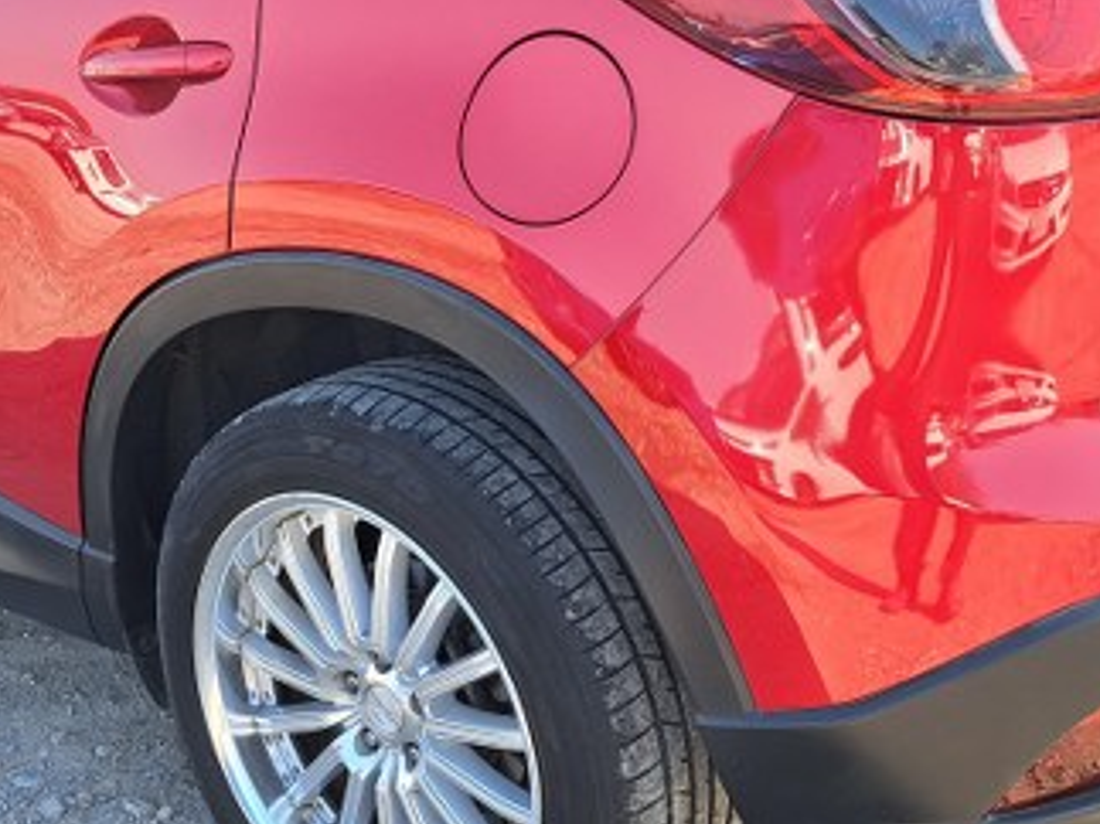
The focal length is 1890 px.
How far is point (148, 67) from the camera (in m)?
1.96
